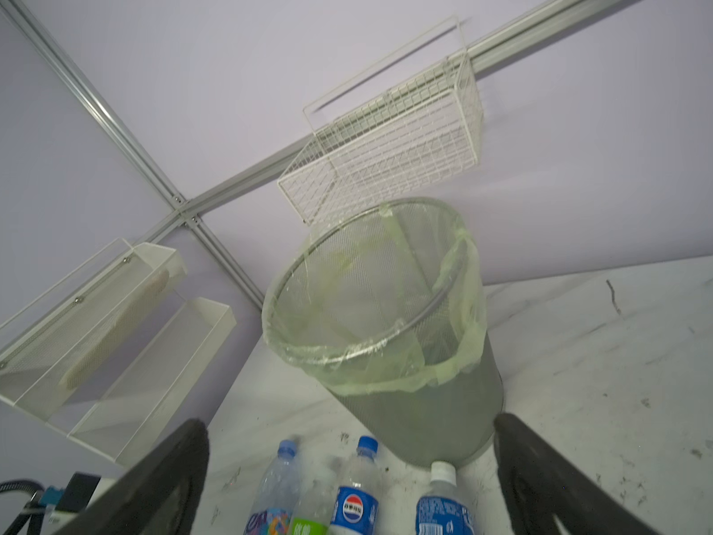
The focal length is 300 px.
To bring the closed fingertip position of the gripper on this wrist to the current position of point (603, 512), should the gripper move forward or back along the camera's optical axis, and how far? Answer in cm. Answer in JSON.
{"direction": "back", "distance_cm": 3.5}

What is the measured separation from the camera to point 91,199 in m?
0.642

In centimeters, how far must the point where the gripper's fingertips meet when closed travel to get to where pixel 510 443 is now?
4.8

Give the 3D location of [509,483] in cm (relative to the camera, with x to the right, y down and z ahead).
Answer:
(4.4, 5.8, 8.9)

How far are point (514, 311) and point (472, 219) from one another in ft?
0.569

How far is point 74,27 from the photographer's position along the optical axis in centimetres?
56.2

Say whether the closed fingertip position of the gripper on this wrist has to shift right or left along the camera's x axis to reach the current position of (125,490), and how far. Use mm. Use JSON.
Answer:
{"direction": "left", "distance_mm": 47}

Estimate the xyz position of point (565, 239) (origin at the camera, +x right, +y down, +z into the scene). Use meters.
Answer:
(0.365, -0.046, 0.536)

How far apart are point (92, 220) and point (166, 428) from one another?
477mm

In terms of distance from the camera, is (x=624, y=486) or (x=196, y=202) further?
(x=196, y=202)

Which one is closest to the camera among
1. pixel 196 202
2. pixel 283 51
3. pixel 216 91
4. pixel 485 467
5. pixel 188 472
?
pixel 188 472

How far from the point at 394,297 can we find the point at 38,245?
0.691 metres

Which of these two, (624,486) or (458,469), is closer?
(624,486)

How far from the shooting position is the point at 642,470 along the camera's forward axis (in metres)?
0.340

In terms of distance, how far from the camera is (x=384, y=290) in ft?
1.717

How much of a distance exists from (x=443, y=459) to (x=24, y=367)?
2.323ft

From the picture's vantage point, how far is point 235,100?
55.6 centimetres

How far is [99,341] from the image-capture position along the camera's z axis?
50.7cm

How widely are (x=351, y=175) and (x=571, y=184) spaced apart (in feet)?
1.171

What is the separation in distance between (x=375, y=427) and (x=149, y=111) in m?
0.743

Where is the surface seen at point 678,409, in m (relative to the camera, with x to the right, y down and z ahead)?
(0.368, 0.153, 0.361)

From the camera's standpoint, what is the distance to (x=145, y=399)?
0.642 m

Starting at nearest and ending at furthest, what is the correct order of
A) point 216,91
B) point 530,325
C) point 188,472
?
point 188,472, point 530,325, point 216,91

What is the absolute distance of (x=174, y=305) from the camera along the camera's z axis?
744 mm

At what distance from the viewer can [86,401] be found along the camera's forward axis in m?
0.578

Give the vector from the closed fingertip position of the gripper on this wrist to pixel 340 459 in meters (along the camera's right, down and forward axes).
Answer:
(-0.024, 0.255, 0.420)

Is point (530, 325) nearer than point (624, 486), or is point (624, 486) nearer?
point (624, 486)
